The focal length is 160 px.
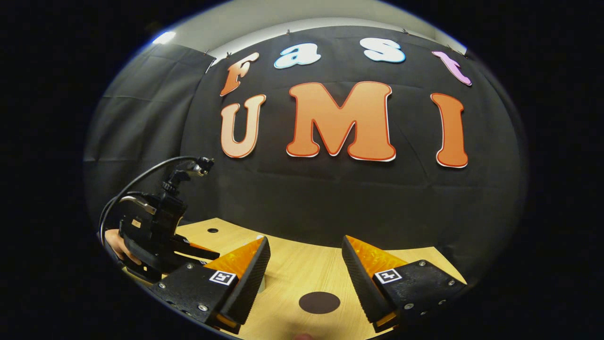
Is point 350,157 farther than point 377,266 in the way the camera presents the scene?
Yes

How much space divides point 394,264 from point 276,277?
14.94 inches

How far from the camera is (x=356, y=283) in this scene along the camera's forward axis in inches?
3.13

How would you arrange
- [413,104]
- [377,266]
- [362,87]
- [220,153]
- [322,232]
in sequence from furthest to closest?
[220,153]
[322,232]
[362,87]
[413,104]
[377,266]

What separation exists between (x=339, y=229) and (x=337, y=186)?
184 millimetres

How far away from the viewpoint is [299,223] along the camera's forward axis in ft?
1.844

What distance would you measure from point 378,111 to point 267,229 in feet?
2.259

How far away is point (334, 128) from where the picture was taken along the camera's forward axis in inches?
18.42

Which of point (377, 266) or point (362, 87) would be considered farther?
point (362, 87)

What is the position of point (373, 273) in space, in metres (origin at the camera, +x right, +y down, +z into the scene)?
(0.047, 0.075, 0.073)

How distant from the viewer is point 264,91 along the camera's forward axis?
0.582 m

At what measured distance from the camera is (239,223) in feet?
2.259

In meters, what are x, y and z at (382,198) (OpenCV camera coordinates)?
(0.254, 0.085, 0.433)

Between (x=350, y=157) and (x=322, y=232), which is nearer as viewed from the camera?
(x=350, y=157)

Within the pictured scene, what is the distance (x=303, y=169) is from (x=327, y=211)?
0.187m

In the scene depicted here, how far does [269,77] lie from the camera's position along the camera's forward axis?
1.881 ft

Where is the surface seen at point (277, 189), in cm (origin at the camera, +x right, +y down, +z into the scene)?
(-10.2, 6.6, 58.5)

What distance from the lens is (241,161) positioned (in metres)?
0.650

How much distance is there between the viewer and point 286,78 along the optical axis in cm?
53.8

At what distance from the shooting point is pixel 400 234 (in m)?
0.416

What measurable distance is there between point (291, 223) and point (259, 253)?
19.08 inches

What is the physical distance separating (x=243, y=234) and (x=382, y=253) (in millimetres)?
664

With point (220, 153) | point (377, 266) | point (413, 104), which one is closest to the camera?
point (377, 266)
